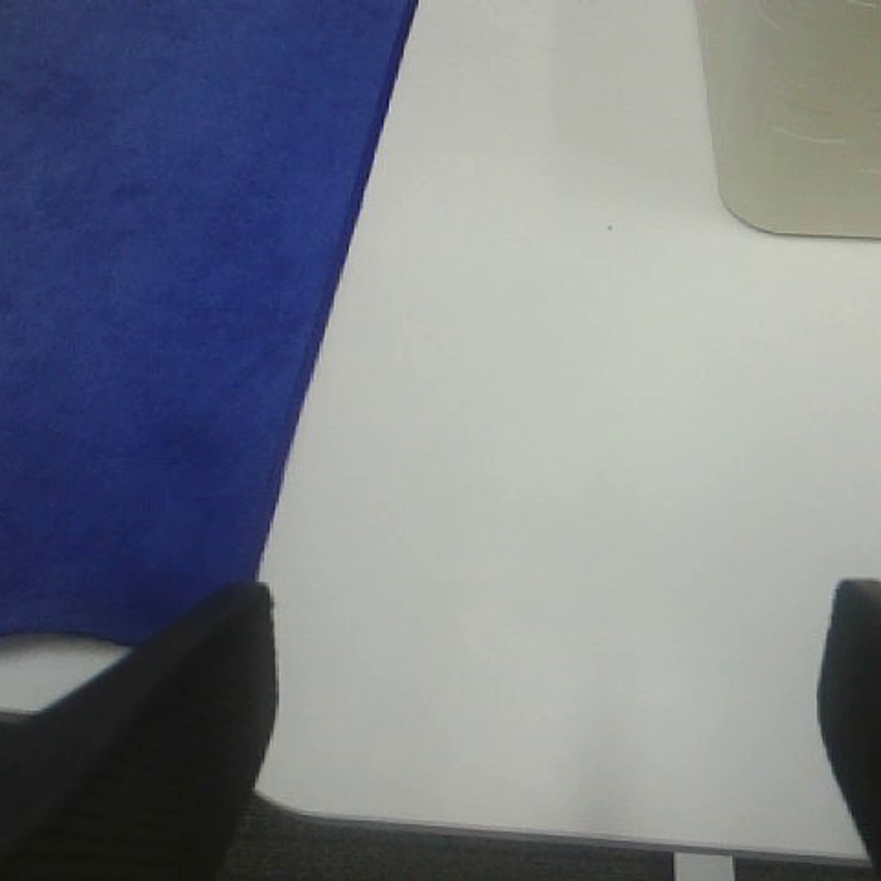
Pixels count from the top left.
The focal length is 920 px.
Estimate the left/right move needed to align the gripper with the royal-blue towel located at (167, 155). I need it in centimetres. I'd say 17.8 centimetres left.
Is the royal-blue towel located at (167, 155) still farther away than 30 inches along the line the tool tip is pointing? no
